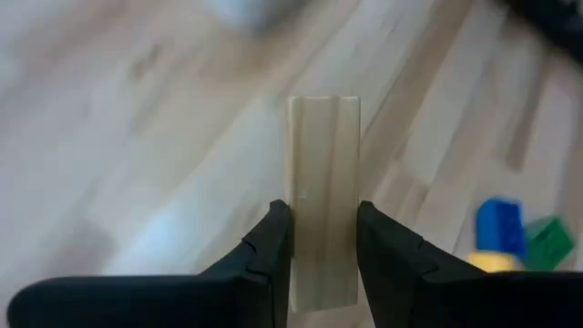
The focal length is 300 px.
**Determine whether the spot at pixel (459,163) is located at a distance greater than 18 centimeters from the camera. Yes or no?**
yes

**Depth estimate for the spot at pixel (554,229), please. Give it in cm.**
27.0 centimeters

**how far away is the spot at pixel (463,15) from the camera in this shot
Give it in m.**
0.354 meters

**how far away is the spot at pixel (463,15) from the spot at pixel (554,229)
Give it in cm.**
25.9 centimeters

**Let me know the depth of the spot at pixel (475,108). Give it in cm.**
31.6 centimeters

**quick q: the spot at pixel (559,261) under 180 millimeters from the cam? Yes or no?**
no

